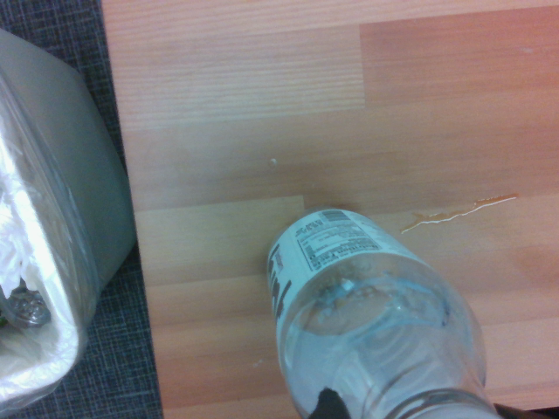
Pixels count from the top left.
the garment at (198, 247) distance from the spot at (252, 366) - not in the image
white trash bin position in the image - (87, 201)
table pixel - (262, 105)
